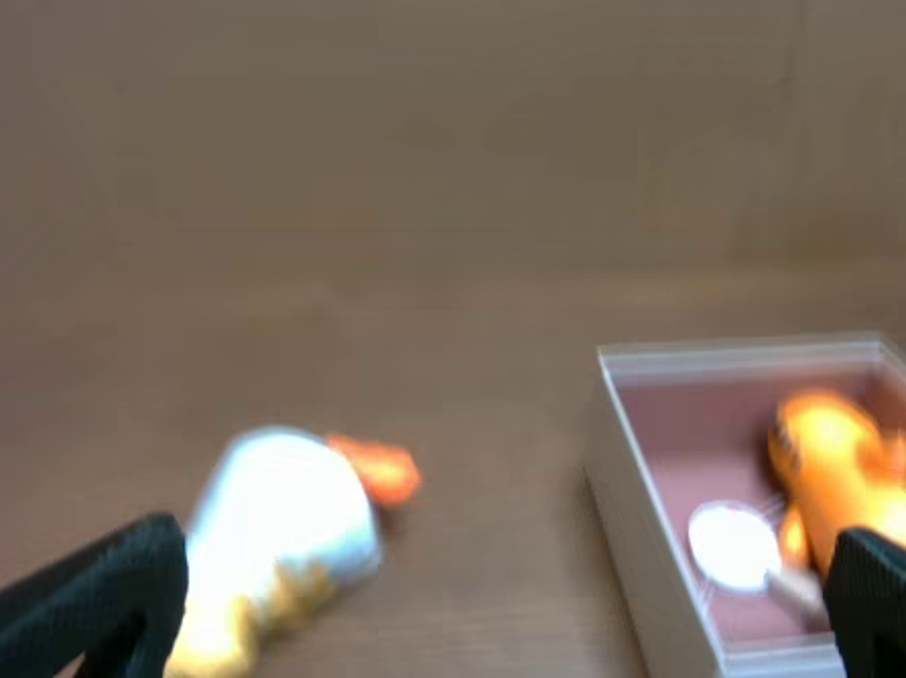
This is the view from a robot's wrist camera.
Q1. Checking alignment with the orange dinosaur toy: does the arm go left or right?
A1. right

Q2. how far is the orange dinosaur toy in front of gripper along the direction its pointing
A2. approximately 225 millimetres

